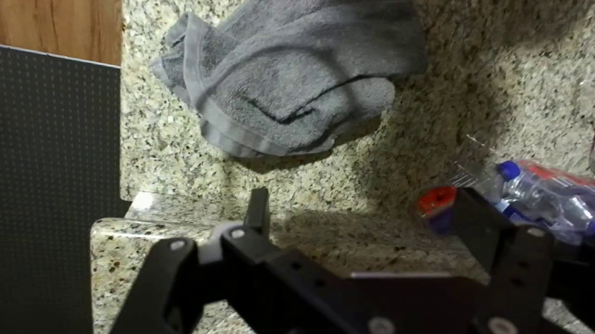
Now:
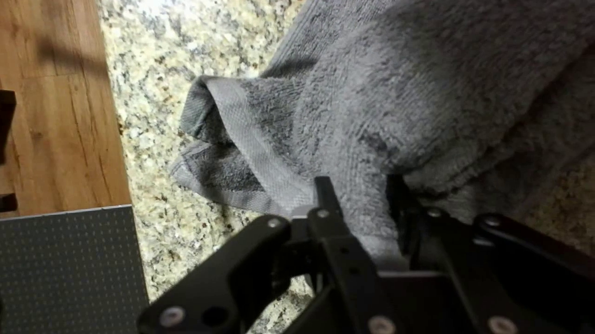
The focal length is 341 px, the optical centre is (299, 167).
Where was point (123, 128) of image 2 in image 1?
[126, 28]
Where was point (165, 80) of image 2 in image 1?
[159, 6]
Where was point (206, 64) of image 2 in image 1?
[187, 4]
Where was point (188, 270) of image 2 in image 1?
[150, 125]
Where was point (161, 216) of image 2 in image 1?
[139, 88]
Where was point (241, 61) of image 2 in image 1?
[210, 10]
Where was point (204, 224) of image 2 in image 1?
[165, 101]
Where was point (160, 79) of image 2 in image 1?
[156, 4]
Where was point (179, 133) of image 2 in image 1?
[161, 42]
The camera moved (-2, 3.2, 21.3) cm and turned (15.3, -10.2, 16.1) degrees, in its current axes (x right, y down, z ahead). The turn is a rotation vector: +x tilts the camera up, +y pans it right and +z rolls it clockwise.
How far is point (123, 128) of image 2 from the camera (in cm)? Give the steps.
In image 1: (126, 28)
Lens distortion: small
Without the rotation = (126, 28) rotated by (-15.3, 10.2, -16.1) degrees = (187, 169)
Shift in x = 187 - 123 = 64 px
Pixels from centre = 187 - 299 = -112 px
Depth = (focal length * move right - pixels from centre * move ahead) / shift = (341 * (-2) - (-112) * 21.3) / 64 = (-682 - (-2385.6)) / 64 = 1703.6 / 64 = 26.6 cm
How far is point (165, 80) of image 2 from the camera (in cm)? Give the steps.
In image 1: (159, 6)
Lens distortion: small
Without the rotation = (159, 6) rotated by (-15.3, 10.2, -16.1) degrees = (210, 143)
Shift in y = 143 - 80 = 63 px
Pixels from centre = 143 - 167 = -24 px
Depth = (focal length * move down - pixels from centre * move ahead) / shift = (341 * 3.2 - (-24) * 21.3) / 63 = (1091.2 - (-511.2)) / 63 = 1602.4 / 63 = 25.4 cm
